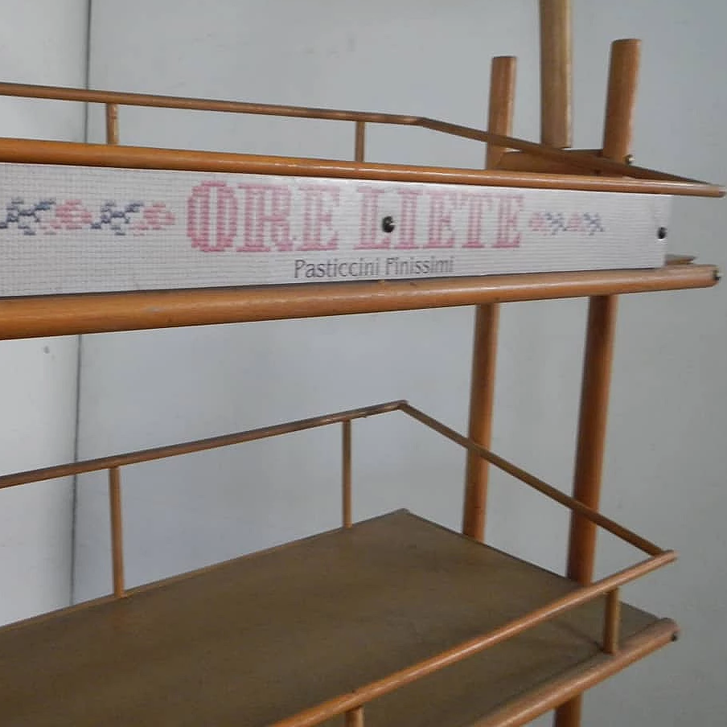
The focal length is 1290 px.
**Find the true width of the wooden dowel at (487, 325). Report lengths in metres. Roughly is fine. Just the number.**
0.02

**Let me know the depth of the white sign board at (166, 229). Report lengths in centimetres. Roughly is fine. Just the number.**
78

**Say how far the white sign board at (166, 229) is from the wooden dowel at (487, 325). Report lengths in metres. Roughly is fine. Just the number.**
0.63

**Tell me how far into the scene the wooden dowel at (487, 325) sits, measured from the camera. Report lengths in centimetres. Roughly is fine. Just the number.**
132

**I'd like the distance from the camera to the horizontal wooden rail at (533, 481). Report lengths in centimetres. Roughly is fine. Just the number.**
123

